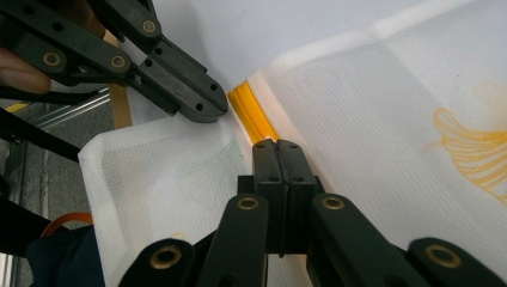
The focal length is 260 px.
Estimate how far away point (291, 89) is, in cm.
12.5
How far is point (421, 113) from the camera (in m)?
0.108
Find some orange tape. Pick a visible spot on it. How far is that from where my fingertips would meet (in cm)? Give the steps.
Where the fingertips would meet: at (273, 158), depth ≈ 11.2 cm
Orange tape: at (251, 113), depth ≈ 12.3 cm
Forward = object depth - fingertip depth = 12.3 - 11.2 = 1.1 cm
Right of the fingertips ≈ -0.9 cm
Down from the fingertips ≈ -2.1 cm
Straight-line distance = √(forward² + right² + down²) = √(1.1² + (-0.9)² + (-2.1)²) = 2.5 cm
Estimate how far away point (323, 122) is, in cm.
11.4
